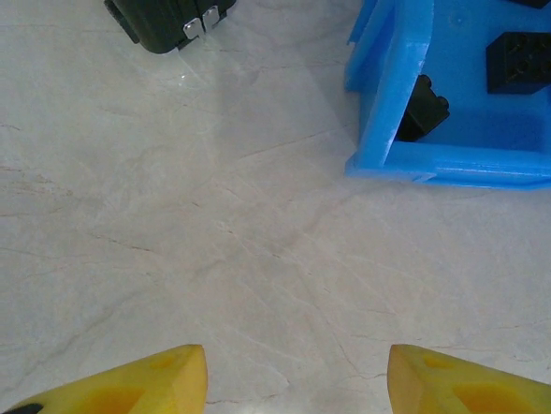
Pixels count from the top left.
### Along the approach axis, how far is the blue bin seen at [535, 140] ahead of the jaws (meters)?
0.174 m

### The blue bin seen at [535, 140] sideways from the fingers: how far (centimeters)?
16.0 cm to the right

